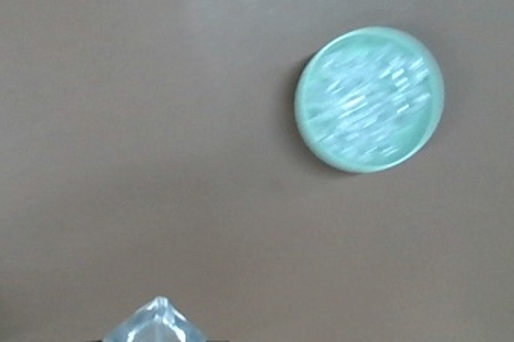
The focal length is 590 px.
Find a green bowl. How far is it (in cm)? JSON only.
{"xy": [368, 101], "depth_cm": 57.5}
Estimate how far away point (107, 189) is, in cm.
63.0
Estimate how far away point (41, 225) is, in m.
0.638
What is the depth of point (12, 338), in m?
0.658
